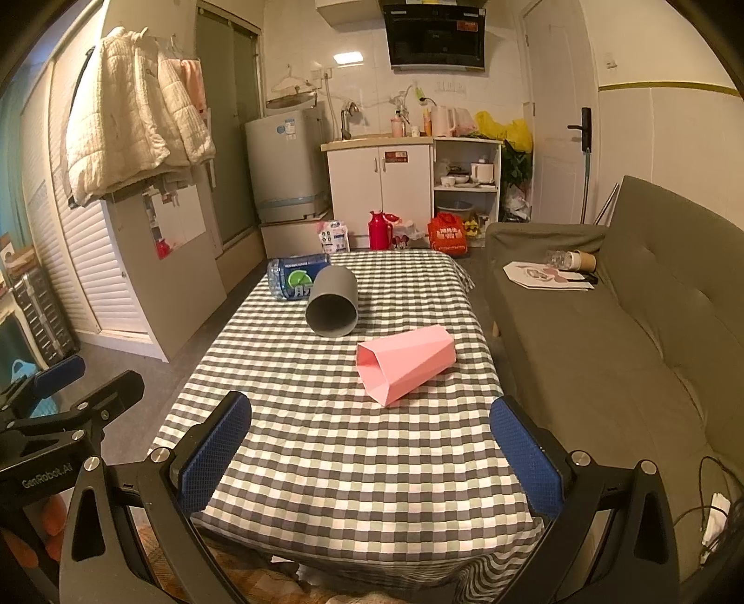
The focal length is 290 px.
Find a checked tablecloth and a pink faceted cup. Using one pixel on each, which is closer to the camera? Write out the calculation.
Checked tablecloth: pixel (335, 465), depth: about 23.5 cm
Pink faceted cup: pixel (404, 363), depth: about 27.3 cm
Depths: 23.5 < 27.3
Closer to the camera: checked tablecloth
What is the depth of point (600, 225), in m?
0.905
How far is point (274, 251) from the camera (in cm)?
209.4
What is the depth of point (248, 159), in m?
1.784
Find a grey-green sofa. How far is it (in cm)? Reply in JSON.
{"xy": [618, 335], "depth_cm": 61.3}
